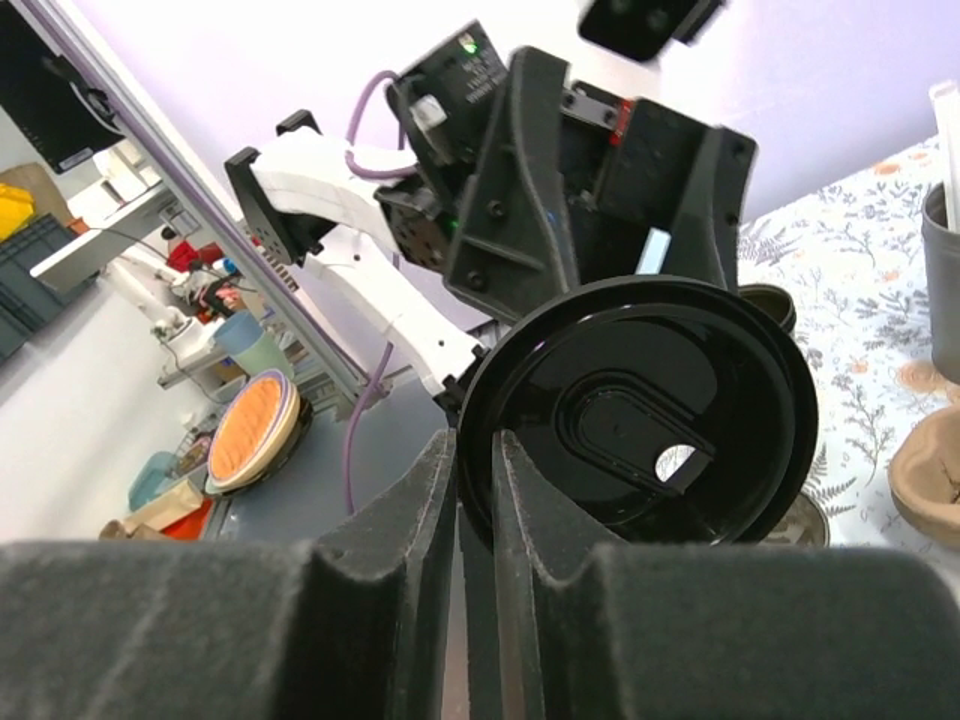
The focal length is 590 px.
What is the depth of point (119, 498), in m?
2.52
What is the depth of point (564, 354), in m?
0.14
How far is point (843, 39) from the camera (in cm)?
74.9
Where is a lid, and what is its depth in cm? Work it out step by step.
Pixel: (635, 374)
Endpoints: (464, 406), (815, 412)
Span in the image = √((815 - 464)² + (412 - 406)²) = 351 px
True span ≈ 8.5 cm
Distance = focal length × true span / span in the image = 590 × 8.5 / 351 = 14.3 cm
